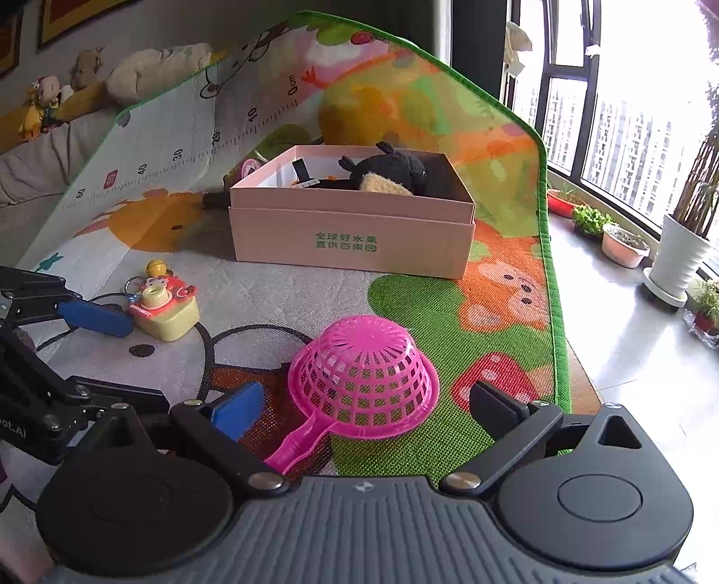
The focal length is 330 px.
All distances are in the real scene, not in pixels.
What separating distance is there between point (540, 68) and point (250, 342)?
11.905 ft

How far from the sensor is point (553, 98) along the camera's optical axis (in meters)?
2.333

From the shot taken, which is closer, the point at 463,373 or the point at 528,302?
the point at 463,373

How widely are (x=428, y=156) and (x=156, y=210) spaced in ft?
1.239

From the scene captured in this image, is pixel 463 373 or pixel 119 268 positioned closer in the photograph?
pixel 463 373

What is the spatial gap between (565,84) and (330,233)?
326.3cm

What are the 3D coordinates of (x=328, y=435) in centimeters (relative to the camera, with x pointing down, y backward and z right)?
(6.0, -14.1, -1.6)

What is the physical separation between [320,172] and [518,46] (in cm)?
143.3

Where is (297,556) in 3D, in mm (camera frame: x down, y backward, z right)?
(38, -38, -10)

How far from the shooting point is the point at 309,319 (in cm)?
22.8

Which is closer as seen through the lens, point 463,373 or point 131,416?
point 131,416

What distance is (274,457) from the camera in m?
0.131

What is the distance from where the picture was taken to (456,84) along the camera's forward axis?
1.395ft

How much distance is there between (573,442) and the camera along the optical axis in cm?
7.3

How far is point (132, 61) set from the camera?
0.729 metres

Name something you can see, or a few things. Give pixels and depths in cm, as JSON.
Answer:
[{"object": "black plush toy", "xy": [387, 173], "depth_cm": 32.2}, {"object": "pink plastic strainer", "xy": [364, 378], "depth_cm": 12.9}, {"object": "colourful play mat", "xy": [270, 288], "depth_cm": 25.5}, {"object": "pink cardboard box", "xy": [355, 234], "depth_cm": 25.6}]

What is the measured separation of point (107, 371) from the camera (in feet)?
0.559

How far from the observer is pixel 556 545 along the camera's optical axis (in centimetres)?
3.6
